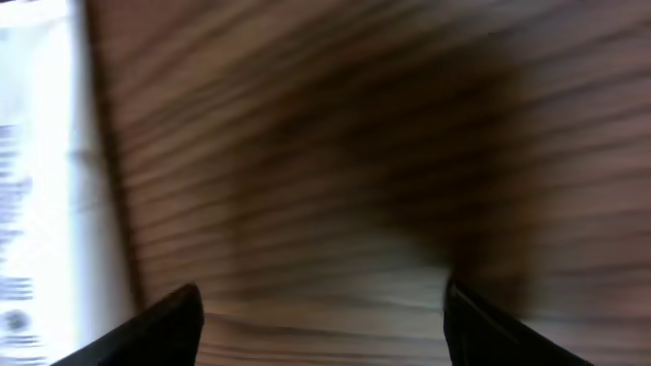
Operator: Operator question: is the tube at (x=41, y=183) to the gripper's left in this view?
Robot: yes
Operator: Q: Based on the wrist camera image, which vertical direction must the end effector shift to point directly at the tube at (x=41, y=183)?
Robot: up
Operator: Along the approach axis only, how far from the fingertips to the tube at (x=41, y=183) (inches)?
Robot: 1.4 inches
